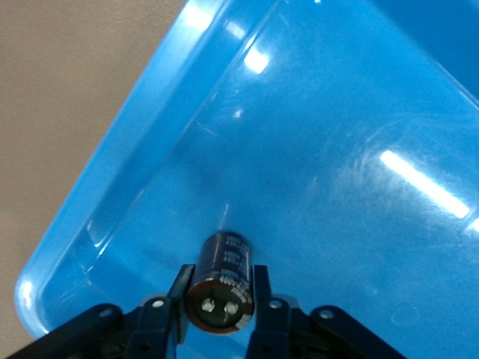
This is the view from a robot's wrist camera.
[request] open gripper how much for the capacitor?
A) 0.4cm
B) 2.7cm
C) 1.4cm
D) 0.7cm
[reply] B
[request] How long is the capacitor please?
A) 2.9cm
B) 5.1cm
[reply] B
[request] The blue tray at (113,187) and the capacitor at (220,292): distance?
A) 3.5cm
B) 6.9cm
[reply] B
[request] How far off is the capacitor from whoever took this picture?
A) 12.4cm
B) 6.0cm
C) 3.0cm
D) 25.3cm
[reply] A
